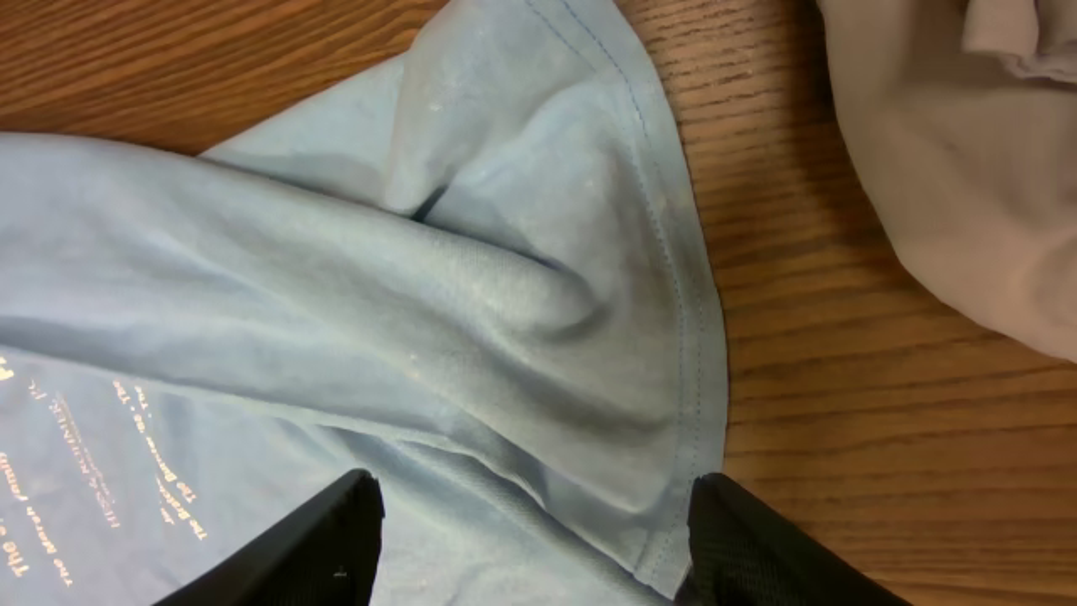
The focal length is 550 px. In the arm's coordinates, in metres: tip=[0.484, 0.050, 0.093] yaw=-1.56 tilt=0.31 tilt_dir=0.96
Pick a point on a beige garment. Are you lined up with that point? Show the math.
Beige garment: at (960, 132)
Where the gripper would land: (604, 341)
Gap right in the image ≈ 0.071 m
Gap up in the image ≈ 0.063 m
Image right, in the arm's axes = (cos(yaw), sin(yaw)) = (cos(-1.56), sin(-1.56)) = (0.011, -1.000)
Image up, in the arm's axes = (-sin(yaw), cos(yaw)) = (1.000, 0.011)
Move = gap right × image right + gap up × image up = 0.071 × (0.011, -1.000) + 0.063 × (1.000, 0.011) = (0.064, -0.070) m
Goal = tip + move = (0.484, 0.050) + (0.064, -0.070) = (0.548, -0.020) m
Length of the move = √(0.064² + (-0.070)²) = 0.095 m
Lined up (within 0.02 m)? 0.095 ≥ 0.02, so no
